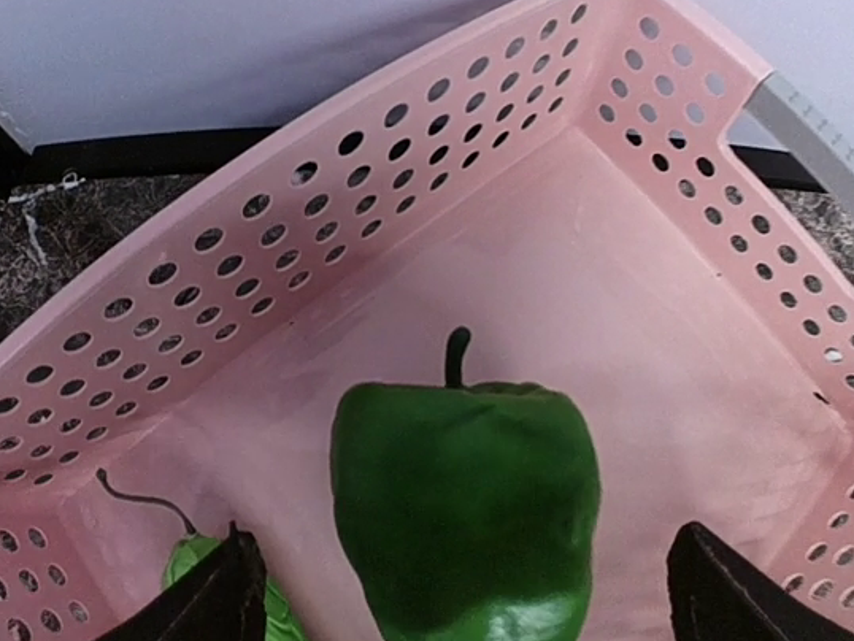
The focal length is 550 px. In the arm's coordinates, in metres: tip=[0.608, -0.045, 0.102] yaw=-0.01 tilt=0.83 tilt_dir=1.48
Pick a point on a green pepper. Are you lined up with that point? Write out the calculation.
Green pepper: pixel (467, 486)
Where the gripper would land if lowered straight down: (464, 555)
Gap right in the image ≈ 0.001 m
Gap up in the image ≈ 0.015 m
Image right, in the arm's axes = (cos(yaw), sin(yaw)) = (cos(-0.01), sin(-0.01)) = (1.000, -0.010)
Image up, in the arm's axes = (-sin(yaw), cos(yaw)) = (0.010, 1.000)
Move = gap right × image right + gap up × image up = 0.001 × (1.000, -0.010) + 0.015 × (0.010, 1.000) = (0.001, 0.015) m
New position = tip + move = (0.608, -0.045) + (0.001, 0.015) = (0.609, -0.030) m
Length of the move = √(0.001² + 0.015²) = 0.015 m
Lined up (within 0.02 m)? 0.015 < 0.02, so yes
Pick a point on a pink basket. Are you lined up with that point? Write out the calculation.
Pink basket: pixel (535, 184)
Where the gripper would land if lowered straight down: (464, 555)
Gap right in the image ≈ 0.036 m
Gap up in the image ≈ 0.131 m
Image right, in the arm's axes = (cos(yaw), sin(yaw)) = (cos(-0.01), sin(-0.01)) = (1.000, -0.010)
Image up, in the arm's axes = (-sin(yaw), cos(yaw)) = (0.010, 1.000)
Move = gap right × image right + gap up × image up = 0.036 × (1.000, -0.010) + 0.131 × (0.010, 1.000) = (0.037, 0.131) m
New position = tip + move = (0.608, -0.045) + (0.037, 0.131) = (0.645, 0.086) m
Length of the move = √(0.037² + 0.131²) = 0.136 m
Lined up (within 0.02 m)? 0.136 ≥ 0.02, so no
